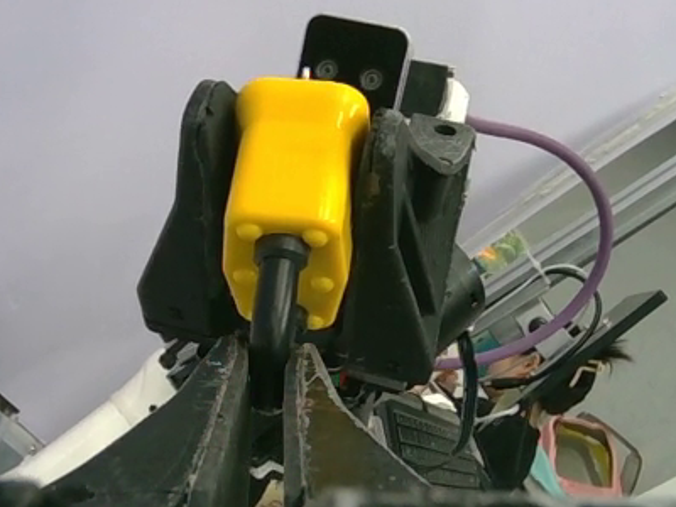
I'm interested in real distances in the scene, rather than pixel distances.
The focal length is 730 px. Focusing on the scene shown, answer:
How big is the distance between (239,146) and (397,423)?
0.634 metres

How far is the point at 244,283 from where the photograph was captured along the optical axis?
0.466 ft

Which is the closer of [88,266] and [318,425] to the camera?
[318,425]

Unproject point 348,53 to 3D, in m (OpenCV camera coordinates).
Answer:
(0.004, -0.074, 0.274)

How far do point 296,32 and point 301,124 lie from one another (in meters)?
0.613

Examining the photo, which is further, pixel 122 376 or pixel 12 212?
pixel 122 376

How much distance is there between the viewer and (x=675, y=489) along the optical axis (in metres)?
2.486

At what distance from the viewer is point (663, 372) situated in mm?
2847

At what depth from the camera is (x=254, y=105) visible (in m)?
0.141

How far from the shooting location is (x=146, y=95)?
71.6cm

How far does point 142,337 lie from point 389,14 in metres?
0.444

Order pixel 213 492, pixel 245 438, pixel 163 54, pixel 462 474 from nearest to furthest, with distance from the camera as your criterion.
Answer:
pixel 213 492, pixel 245 438, pixel 163 54, pixel 462 474

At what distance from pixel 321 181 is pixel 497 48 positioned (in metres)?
0.682

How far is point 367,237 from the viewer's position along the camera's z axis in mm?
149

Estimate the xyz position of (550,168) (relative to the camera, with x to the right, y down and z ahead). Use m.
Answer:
(0.244, -0.098, 0.863)

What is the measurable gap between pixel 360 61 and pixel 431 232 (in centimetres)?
9.5

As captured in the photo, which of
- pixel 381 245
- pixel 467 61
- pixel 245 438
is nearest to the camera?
pixel 245 438

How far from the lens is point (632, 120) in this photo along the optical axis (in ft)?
2.745

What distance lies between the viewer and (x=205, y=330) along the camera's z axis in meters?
0.181

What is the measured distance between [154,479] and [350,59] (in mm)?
221

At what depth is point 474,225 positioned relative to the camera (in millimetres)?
882

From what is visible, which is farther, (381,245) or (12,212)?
(12,212)

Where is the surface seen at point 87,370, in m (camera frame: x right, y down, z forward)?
(-0.297, 0.139, 0.845)
